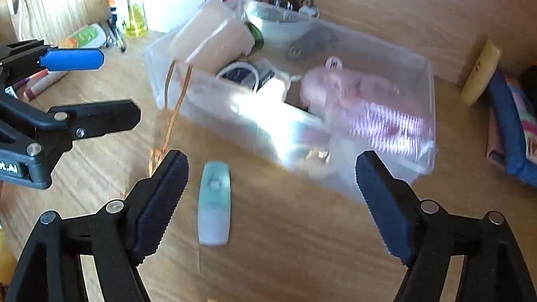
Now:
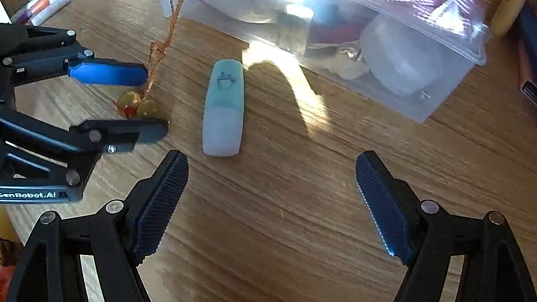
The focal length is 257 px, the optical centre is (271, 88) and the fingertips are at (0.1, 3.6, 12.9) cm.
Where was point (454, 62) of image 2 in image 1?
[406, 174]
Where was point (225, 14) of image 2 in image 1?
[212, 118]
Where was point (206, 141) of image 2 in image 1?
[200, 233]
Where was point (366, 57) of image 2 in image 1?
[333, 160]
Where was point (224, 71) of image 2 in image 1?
[213, 173]
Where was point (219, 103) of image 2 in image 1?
[210, 203]
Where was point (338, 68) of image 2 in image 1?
[308, 169]
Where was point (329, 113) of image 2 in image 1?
[301, 207]
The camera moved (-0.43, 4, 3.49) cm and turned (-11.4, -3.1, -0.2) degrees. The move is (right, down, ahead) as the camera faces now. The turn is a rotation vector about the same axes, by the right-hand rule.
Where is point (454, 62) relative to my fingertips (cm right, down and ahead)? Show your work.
In image 1: (406, 174)
Lens distortion: too large to triangulate
Depth by eye ≈ 11.7 cm
Right of the camera ≈ 10.3 cm
Down from the camera ≈ -1.4 cm
From the fingertips = (right, down, depth) − fingertips = (10.3, -1.4, 11.7) − (0.1, 3.6, 12.9) = (10.2, -5.0, -1.2) cm
If I closed now, would that point be between the fingertips? no
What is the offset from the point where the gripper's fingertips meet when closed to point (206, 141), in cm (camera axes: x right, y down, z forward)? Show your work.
In image 1: (200, 233)
Lens distortion: too large to triangulate
Depth by eye ≈ 14.1 cm
Right of the camera ≈ -3.7 cm
Down from the camera ≈ 3.0 cm
From the fingertips = (right, down, depth) − fingertips = (-3.7, 3.0, 14.1) − (0.1, 3.6, 12.9) = (-3.8, -0.6, 1.2) cm
If I closed now, would that point be between the fingertips? maybe
